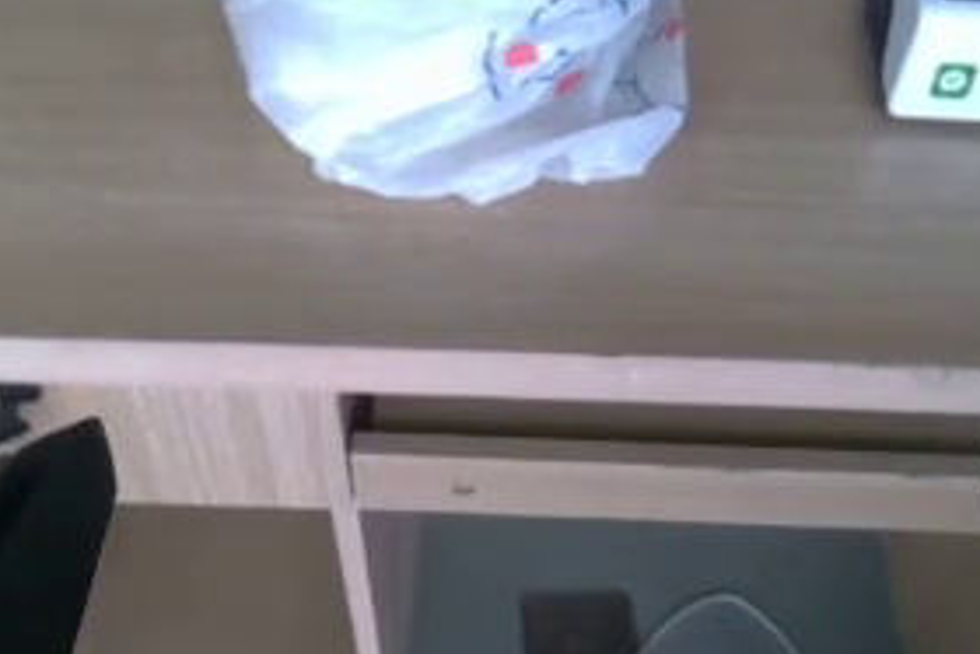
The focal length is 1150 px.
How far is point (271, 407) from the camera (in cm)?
53.0
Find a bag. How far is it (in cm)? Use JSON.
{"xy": [453, 82], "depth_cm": 47.3}
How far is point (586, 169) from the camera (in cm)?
51.4
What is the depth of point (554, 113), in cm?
50.6
